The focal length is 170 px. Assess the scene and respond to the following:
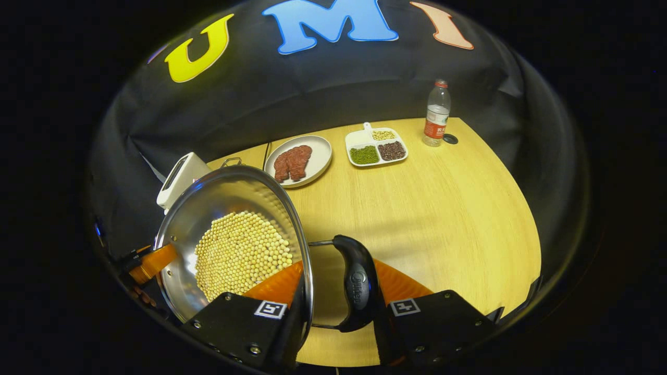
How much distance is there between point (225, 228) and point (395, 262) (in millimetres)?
285

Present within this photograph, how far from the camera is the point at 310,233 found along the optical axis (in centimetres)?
33.7

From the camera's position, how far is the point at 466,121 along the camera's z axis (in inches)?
18.46

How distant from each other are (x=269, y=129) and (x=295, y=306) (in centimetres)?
61.3

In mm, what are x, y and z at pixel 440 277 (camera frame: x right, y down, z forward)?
(188, 174, 215)

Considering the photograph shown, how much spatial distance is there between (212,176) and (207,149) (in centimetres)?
58.0

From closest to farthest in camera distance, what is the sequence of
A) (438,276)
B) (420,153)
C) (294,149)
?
(438,276) < (420,153) < (294,149)

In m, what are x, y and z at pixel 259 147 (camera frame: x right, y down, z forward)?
(-0.300, -0.200, 0.595)

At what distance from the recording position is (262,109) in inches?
18.14

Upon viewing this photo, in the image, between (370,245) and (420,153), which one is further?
(420,153)

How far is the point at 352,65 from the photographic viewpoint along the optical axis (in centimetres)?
34.6

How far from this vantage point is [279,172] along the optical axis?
441mm

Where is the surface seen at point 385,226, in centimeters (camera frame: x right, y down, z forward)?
(10.0, 7.8, 30.8)

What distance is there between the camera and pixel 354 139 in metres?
0.467

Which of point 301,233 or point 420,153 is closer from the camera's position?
point 301,233

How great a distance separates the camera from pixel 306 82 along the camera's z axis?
39.2 cm

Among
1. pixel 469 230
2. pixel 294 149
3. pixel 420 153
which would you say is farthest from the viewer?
pixel 294 149

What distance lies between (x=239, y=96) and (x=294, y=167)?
1.133ft

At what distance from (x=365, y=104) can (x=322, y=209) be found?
1.322 feet

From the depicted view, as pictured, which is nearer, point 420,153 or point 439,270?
point 439,270

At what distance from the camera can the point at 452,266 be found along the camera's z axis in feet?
0.718

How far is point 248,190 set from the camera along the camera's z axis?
18.1 centimetres

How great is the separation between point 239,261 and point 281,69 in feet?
1.744
